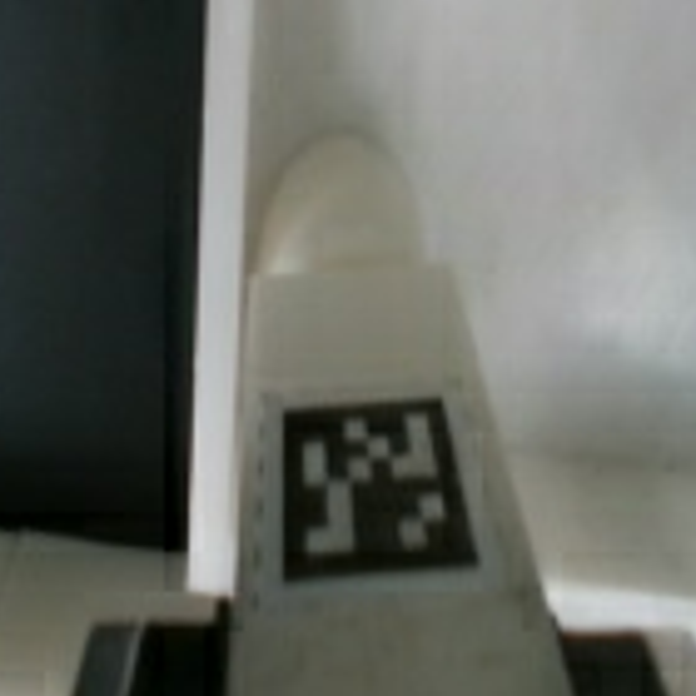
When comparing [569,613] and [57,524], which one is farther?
[57,524]

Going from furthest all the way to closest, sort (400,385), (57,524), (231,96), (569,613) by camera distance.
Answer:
(57,524) > (569,613) > (231,96) > (400,385)

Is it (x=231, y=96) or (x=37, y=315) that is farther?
(x=37, y=315)

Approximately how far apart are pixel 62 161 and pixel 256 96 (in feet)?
0.122

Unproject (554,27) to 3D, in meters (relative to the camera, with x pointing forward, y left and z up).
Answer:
(0.139, -0.037, 0.032)

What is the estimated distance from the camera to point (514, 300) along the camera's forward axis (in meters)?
0.153

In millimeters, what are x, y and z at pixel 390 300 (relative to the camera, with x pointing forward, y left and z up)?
(97, -5, 3)

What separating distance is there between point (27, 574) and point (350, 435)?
0.104 m

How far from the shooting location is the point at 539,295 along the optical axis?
0.501ft

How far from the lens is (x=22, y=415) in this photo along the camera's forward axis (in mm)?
156

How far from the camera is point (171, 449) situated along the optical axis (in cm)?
16.0

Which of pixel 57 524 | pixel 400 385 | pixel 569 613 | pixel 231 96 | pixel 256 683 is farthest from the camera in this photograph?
pixel 57 524

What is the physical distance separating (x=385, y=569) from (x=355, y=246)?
0.193 feet

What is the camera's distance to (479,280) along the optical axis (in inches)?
5.93

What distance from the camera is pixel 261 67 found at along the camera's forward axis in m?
0.135

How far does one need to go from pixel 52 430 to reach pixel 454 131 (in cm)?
8.6

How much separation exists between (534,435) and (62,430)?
0.312 ft

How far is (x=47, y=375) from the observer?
6.06 inches

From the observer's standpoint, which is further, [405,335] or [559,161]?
[559,161]

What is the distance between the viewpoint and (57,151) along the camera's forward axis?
14.2cm

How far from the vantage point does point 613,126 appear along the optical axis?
5.70 inches

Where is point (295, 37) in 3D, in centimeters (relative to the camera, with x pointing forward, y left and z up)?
(13.5, 0.9, 3.0)
